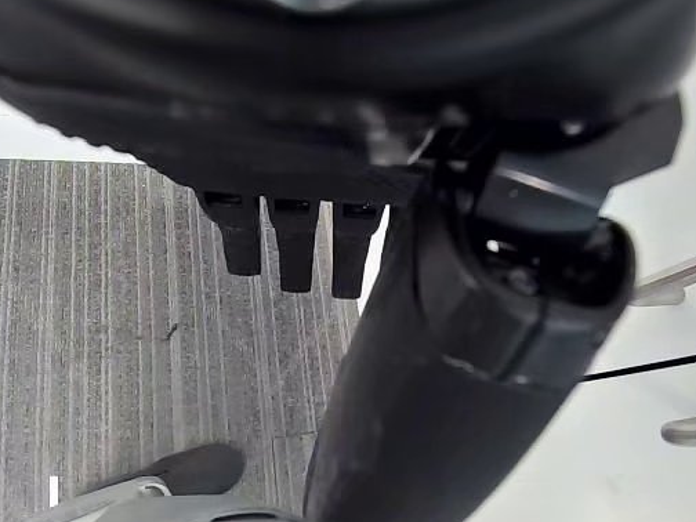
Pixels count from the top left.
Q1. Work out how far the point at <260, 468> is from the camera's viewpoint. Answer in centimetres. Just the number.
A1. 56

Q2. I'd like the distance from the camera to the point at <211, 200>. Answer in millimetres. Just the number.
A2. 112

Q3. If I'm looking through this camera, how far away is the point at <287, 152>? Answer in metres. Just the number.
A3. 0.06

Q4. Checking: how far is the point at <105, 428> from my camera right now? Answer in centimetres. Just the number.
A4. 53

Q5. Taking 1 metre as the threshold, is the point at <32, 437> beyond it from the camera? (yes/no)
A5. no

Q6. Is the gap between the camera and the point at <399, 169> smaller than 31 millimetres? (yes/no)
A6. no

